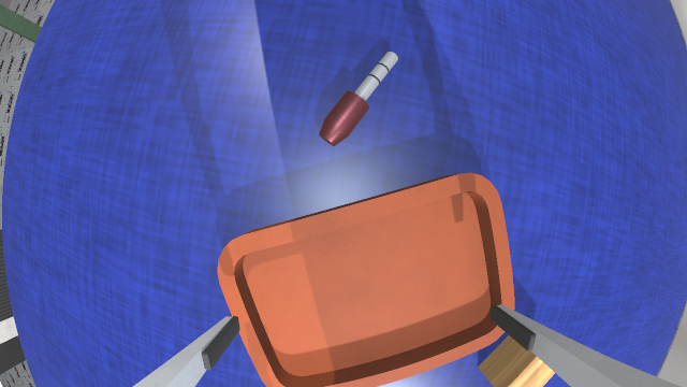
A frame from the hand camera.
[request] What's the camera depth reading for the plug at (x=354, y=104), in cm? A rough figure will do.
[reply] 11 cm
[request] distance from camera to the tray at (x=373, y=285), in cm? A rough figure will do.
[reply] 12 cm
[request] Compute the depth of the cube at (x=514, y=367) in camera coordinates. (Unit: cm) A rough figure will do.
[reply] 11 cm
[request] does the camera sit more than 7.1 cm from pixel (x=437, y=346)
[reply] yep
[request] How far is the plug at (x=354, y=104) to the cube at (x=514, y=367), in cm? A rough figure will do.
[reply] 16 cm
[request] What is the depth value of pixel (x=391, y=217), in cm? A rough figure will do.
[reply] 12 cm
